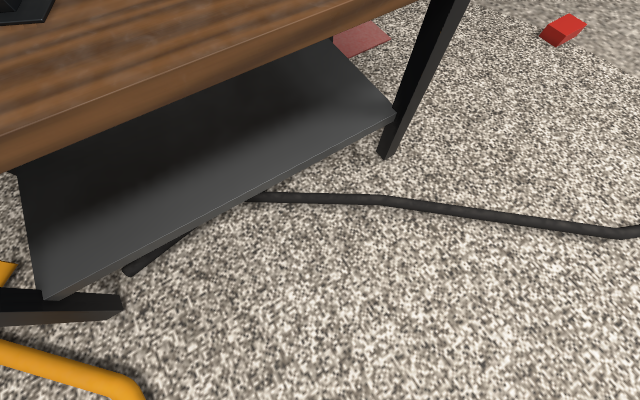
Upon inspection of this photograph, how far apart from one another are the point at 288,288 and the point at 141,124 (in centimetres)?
87.7

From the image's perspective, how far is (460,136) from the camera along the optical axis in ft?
4.452

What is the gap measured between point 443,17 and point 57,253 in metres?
1.313

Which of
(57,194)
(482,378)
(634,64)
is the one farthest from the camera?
(634,64)

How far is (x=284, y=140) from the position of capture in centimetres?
94.1

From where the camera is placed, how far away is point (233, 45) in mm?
379

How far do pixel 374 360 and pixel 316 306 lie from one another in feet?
0.953

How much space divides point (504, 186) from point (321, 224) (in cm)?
93.5

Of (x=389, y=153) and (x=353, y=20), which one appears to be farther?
(x=389, y=153)

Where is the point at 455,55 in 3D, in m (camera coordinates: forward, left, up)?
(1.614, -0.883, 0.942)

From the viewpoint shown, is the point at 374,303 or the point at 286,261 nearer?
the point at 374,303

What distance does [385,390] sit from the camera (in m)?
0.904

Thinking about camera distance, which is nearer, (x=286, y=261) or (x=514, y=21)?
(x=286, y=261)

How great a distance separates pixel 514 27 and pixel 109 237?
2.599m

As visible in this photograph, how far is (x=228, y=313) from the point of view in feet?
3.290

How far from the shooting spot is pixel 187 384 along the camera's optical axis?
908 millimetres

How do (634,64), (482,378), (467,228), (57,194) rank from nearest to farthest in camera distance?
(57,194), (482,378), (467,228), (634,64)

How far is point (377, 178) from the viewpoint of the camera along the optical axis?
1251 millimetres

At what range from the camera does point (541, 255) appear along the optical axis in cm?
110.1

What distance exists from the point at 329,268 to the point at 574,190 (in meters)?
1.278

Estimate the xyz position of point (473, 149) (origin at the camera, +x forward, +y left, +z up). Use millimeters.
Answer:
(1323, -820, 270)

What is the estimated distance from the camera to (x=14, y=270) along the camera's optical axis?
1.066 meters

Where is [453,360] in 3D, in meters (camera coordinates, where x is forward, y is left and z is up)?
(0.941, -0.507, -0.610)
